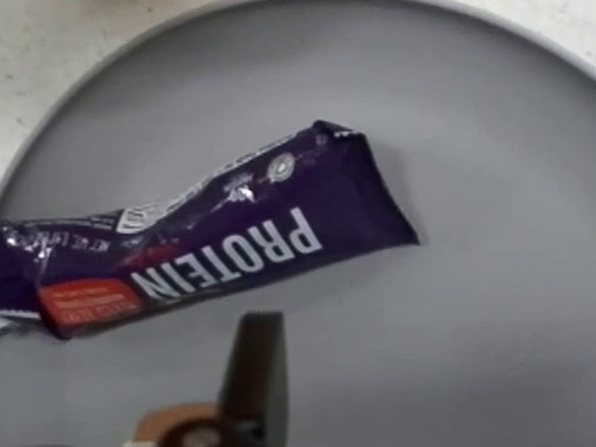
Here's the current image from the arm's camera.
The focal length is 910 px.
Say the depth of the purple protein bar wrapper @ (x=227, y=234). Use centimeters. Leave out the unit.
27.0

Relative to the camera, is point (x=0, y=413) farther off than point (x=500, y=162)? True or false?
True.

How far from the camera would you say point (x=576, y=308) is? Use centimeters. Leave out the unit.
27.3

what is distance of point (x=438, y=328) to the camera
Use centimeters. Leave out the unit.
28.7

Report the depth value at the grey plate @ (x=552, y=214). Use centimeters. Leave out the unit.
27.0

